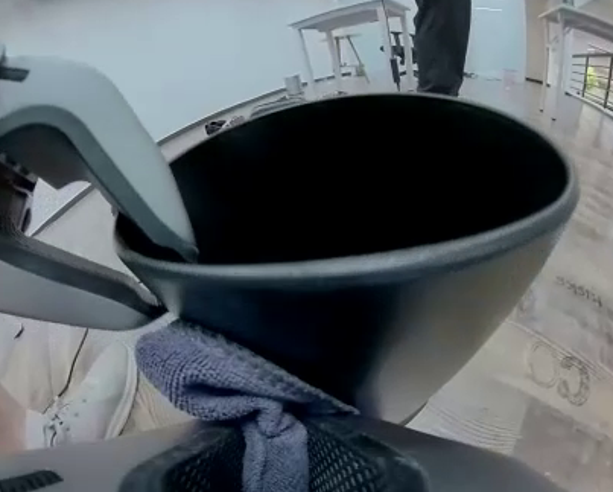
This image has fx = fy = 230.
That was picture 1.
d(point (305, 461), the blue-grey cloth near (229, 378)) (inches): 1.9
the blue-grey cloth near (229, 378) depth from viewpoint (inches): 2.7
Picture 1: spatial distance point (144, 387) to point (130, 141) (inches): 14.5
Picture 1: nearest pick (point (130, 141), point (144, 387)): point (130, 141)
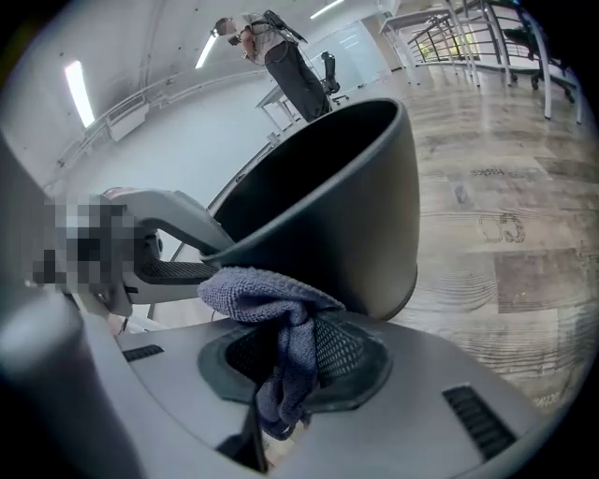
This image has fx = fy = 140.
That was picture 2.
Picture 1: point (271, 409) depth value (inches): 3.0
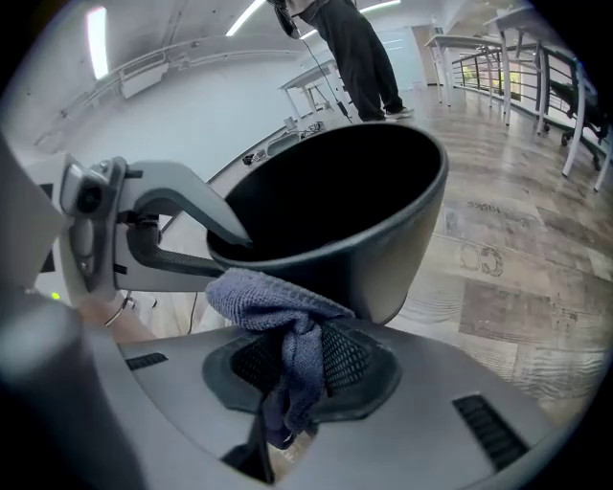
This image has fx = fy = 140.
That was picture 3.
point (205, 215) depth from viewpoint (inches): 3.6
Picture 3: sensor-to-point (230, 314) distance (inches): 2.6
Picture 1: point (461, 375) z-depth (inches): 8.6
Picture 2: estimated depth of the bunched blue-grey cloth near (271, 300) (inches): 3.5
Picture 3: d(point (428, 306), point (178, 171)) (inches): 14.4
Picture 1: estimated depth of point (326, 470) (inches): 2.3
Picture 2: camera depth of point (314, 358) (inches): 3.5
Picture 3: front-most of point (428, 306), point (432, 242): point (428, 306)
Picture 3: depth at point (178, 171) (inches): 3.0
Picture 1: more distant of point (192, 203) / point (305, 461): point (192, 203)
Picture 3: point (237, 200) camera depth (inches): 7.3
